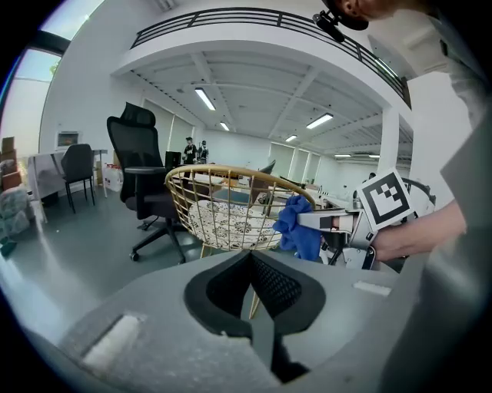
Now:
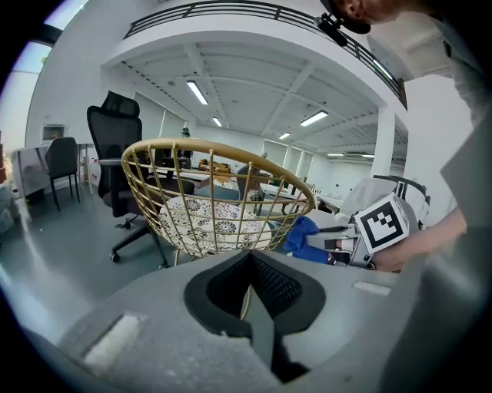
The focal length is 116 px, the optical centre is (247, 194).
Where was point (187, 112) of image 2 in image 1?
[195, 117]
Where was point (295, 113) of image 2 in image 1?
[301, 117]
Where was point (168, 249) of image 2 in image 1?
[187, 247]
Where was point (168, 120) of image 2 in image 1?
[177, 125]
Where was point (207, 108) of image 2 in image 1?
[215, 113]
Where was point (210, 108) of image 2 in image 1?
[217, 113]
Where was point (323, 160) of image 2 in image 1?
[330, 161]
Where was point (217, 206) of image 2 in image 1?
[233, 208]
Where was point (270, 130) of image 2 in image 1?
[276, 133]
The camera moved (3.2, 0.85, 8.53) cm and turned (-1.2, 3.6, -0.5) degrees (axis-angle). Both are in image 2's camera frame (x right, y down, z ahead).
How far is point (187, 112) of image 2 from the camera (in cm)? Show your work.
Match in image 1: (195, 117)
Lens distortion: too large to triangulate
Depth by eye ~ 429.2 cm
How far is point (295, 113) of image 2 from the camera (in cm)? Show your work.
Match in image 1: (301, 117)
Lens distortion: too large to triangulate
Depth by eye ~ 301.3 cm
